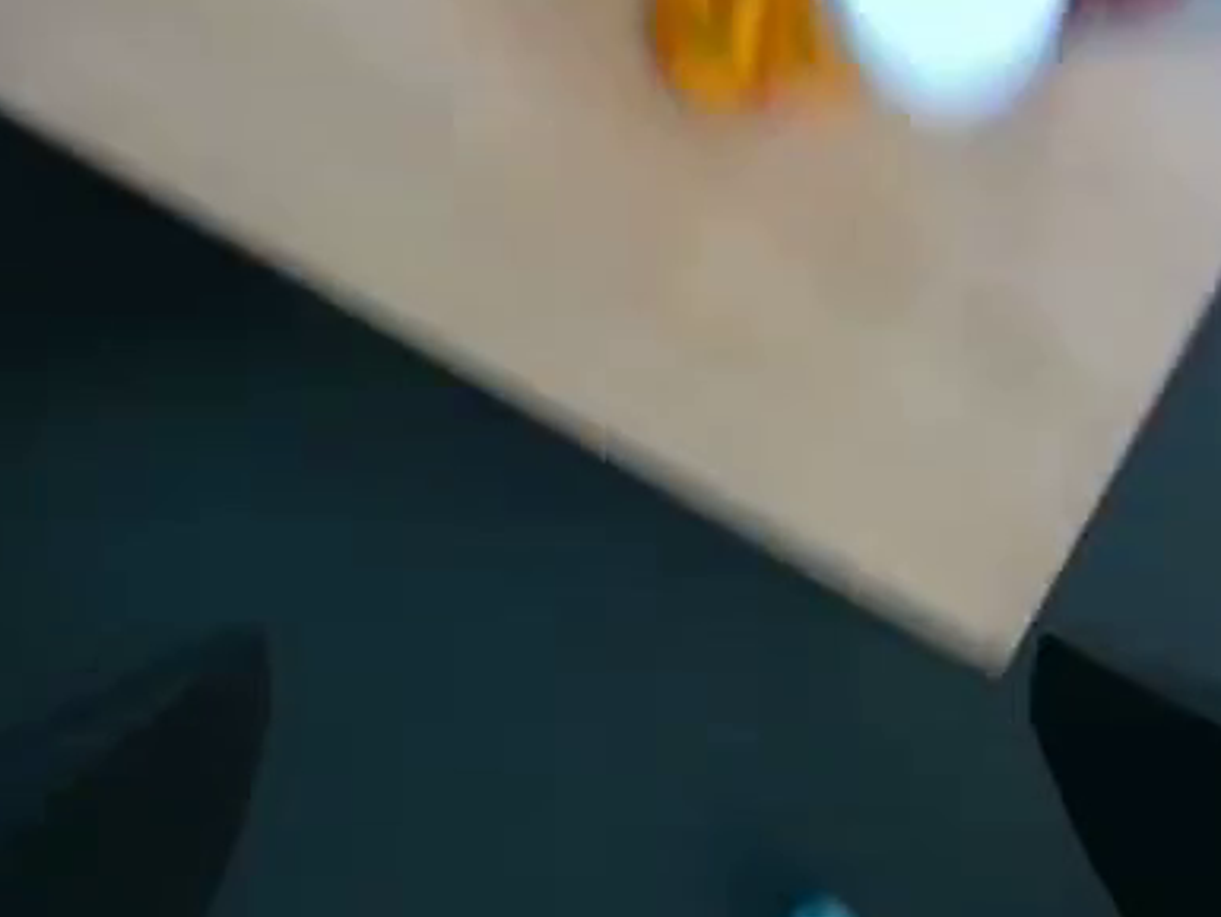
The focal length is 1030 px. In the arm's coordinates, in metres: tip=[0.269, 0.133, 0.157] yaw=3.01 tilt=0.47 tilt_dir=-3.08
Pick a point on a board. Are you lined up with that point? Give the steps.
Board: at (493, 264)
Spot straight below the gripper: (298, 407)
Error right in the image ≈ 0.028 m
Error up in the image ≈ 0.037 m
Image right, in the arm's axes = (cos(yaw), sin(yaw)) = (cos(3.01), sin(3.01)) = (-0.991, 0.131)
Image up, in the arm's axes = (-sin(yaw), cos(yaw)) = (-0.131, -0.991)
Move = error right × image right + error up × image up = 0.028 × (-0.991, 0.131) + 0.037 × (-0.131, -0.991) = (-0.033, -0.033) m
New position = tip + move = (0.269, 0.133) + (-0.033, -0.033) = (0.236, 0.100) m
Length of the move = √((-0.033)² + (-0.033)²) = 0.047 m
Lined up (within 0.02 m)? 0.047 ≥ 0.02, so no
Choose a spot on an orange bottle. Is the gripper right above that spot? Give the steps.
Orange bottle: at (731, 26)
Spot straight below the gripper: (298, 407)
Error right in the image ≈ 0.074 m
Error up in the image ≈ 0.083 m
Image right, in the arm's axes = (cos(yaw), sin(yaw)) = (cos(3.01), sin(3.01)) = (-0.991, 0.131)
Image up, in the arm's axes = (-sin(yaw), cos(yaw)) = (-0.131, -0.991)
Move = error right × image right + error up × image up = 0.074 × (-0.991, 0.131) + 0.083 × (-0.131, -0.991) = (-0.084, -0.073) m
New position = tip + move = (0.269, 0.133) + (-0.084, -0.073) = (0.185, 0.060) m
Length of the move = √((-0.084)² + (-0.073)²) = 0.111 m
Lined up (within 0.02 m)? 0.111 ≥ 0.02, so no
